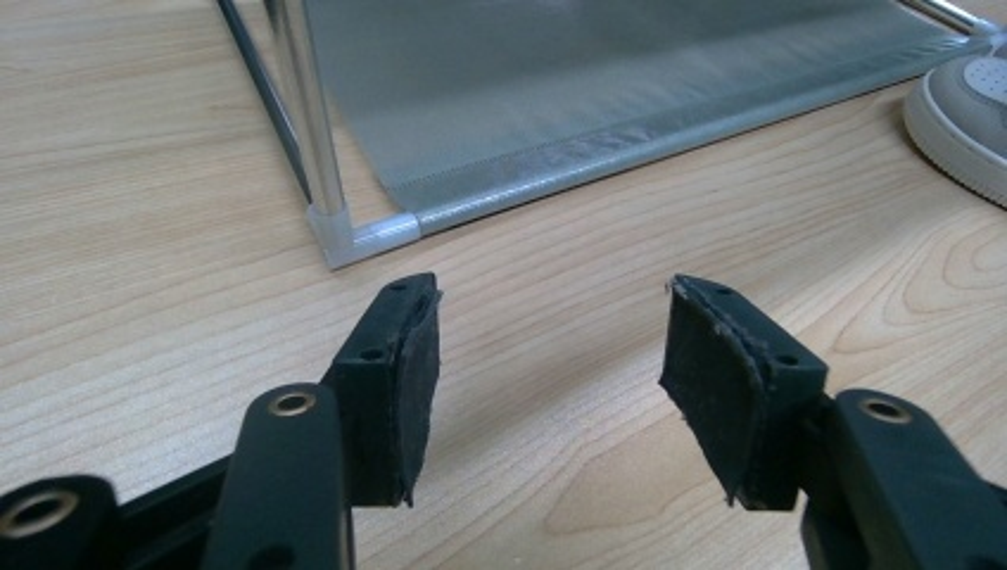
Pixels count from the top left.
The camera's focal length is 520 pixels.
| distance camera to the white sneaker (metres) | 0.26 |
